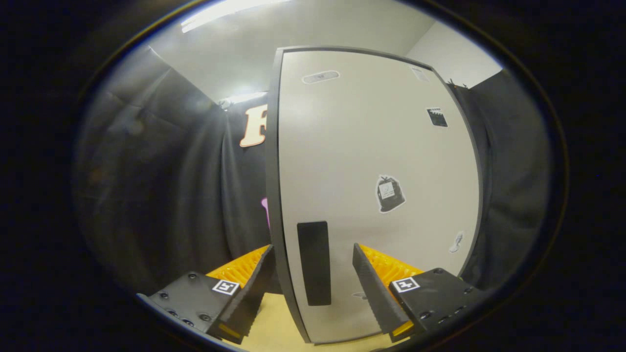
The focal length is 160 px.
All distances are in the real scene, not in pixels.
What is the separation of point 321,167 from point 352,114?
0.089 metres

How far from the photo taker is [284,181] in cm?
17.6

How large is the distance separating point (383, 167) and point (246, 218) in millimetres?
720

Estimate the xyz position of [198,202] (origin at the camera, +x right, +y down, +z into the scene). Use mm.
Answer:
(-549, 108, 592)

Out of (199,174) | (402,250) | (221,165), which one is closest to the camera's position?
(402,250)

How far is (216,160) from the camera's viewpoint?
75.2cm

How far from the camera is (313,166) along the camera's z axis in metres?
0.177

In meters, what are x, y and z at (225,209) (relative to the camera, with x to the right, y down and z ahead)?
(-0.474, 0.163, 0.721)

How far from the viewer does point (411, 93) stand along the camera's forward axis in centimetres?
18.2

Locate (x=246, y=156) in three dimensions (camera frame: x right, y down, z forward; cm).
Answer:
(-37.4, -15.6, 78.0)

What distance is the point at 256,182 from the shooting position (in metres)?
0.745

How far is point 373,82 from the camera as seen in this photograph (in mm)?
186

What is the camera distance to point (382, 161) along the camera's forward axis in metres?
0.174

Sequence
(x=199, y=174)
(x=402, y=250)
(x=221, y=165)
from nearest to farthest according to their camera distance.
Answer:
(x=402, y=250) → (x=199, y=174) → (x=221, y=165)

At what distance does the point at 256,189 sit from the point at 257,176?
2.83 inches

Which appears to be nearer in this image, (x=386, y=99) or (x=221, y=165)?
(x=386, y=99)

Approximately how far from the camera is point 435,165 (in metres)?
0.170

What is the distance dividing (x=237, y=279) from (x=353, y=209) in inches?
5.40

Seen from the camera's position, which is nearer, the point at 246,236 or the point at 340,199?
the point at 340,199

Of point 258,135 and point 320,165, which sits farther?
point 258,135

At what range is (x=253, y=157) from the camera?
30.43 inches

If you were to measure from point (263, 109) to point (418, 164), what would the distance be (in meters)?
0.938

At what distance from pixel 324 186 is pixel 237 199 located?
2.296 feet
